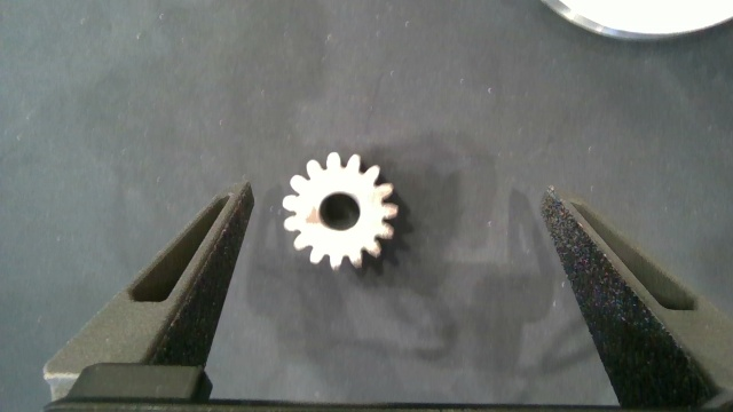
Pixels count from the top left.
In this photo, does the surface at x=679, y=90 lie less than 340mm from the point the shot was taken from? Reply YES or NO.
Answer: YES
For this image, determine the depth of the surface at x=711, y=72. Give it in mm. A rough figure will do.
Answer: Around 160mm
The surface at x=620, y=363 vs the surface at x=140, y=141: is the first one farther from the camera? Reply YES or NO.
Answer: NO
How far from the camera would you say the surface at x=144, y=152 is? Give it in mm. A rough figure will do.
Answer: Around 159mm
